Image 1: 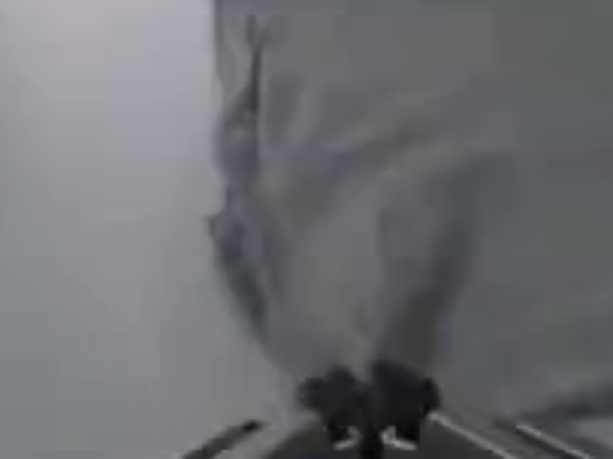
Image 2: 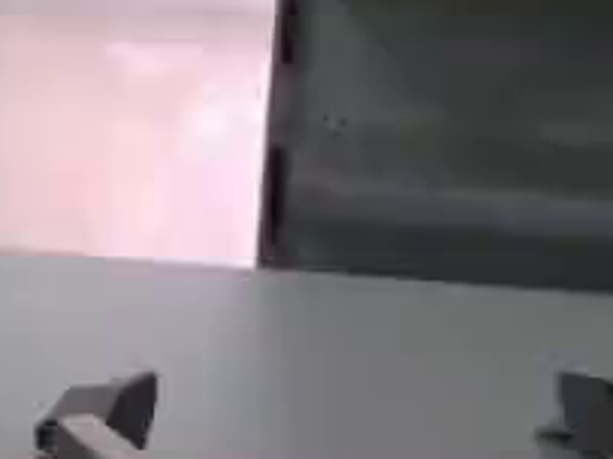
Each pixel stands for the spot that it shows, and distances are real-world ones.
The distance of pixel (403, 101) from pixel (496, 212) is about 40 cm.
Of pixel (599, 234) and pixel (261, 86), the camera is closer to pixel (599, 234).
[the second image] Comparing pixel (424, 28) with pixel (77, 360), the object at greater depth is pixel (424, 28).
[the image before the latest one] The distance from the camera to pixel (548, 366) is 24 cm.
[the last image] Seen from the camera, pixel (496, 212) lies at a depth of 120 cm.
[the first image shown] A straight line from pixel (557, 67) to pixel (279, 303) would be 19 cm long.
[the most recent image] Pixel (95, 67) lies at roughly 175 cm from the camera.
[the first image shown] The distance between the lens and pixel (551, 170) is 32 cm.
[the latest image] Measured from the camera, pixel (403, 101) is 155 cm away.
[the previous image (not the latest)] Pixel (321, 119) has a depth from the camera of 36 cm.
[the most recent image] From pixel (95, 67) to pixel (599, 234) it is 95 cm.
